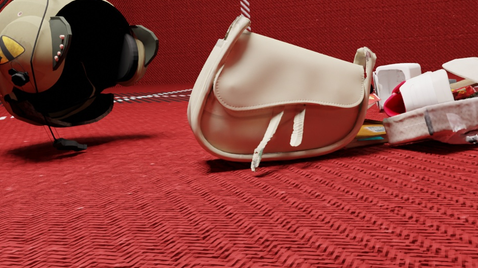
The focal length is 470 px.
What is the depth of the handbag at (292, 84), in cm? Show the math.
Edge pixels: (195, 82), (363, 124)
Real size ≈ 22.0 cm
Size in the image = √((363 - 195)² + (124 - 82)²) = 173 px
Distance from the camera = focal length × real size / size in the image = 470 × 22.0 / 173 = 59.8 cm
